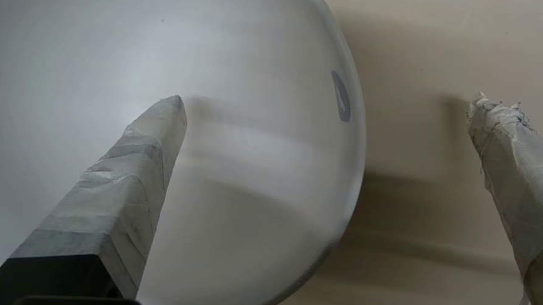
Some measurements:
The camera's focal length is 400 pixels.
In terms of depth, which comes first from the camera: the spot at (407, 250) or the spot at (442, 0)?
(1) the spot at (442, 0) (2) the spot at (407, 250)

1

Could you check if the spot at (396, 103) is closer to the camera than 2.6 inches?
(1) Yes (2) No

2

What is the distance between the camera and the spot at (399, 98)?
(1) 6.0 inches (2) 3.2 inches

1

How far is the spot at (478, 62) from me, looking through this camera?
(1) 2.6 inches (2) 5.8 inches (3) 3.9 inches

2

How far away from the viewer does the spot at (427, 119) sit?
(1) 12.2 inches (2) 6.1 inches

2

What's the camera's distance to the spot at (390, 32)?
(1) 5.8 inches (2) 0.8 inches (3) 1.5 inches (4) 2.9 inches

1

